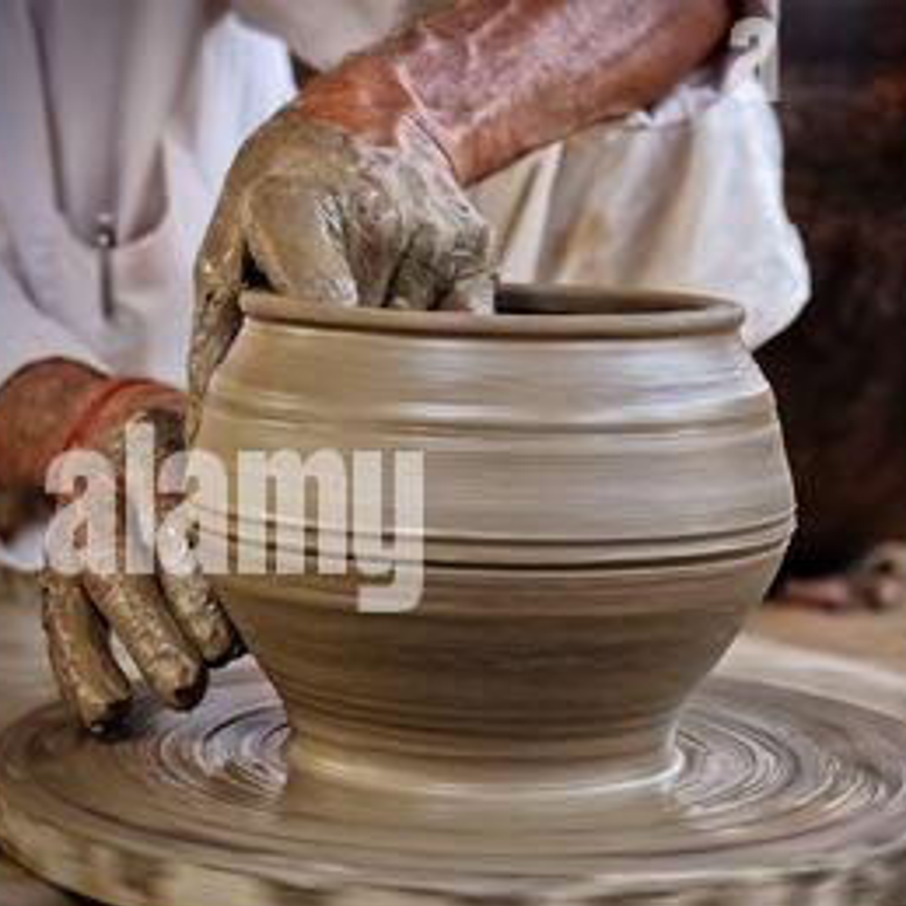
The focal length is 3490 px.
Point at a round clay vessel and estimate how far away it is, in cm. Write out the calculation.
Pixel: (508, 533)
Endpoints: (215, 582), (788, 477)
Size in pixels = sqrt((788 - 215)**2 + (582 - 477)**2) = 583 px
Physical size ~ 23.6 cm
Distance from the camera = focal length * physical size / size in pixels = 3490 * 23.6 / 583 = 141.3 cm
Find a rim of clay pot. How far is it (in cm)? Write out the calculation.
Pixel: (526, 313)
Endpoints: (246, 313), (743, 313)
Size in pixels = 743 - 246 = 497 px
Physical size ~ 21.4 cm
Distance from the camera = focal length * physical size / size in pixels = 3490 * 21.4 / 497 = 150.3 cm
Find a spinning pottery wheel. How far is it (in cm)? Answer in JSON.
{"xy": [498, 669], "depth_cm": 141.3}
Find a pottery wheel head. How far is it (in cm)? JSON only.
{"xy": [491, 858], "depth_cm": 137.0}
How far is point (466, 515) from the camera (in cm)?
138.7
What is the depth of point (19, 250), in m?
2.214
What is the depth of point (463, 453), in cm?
139.2
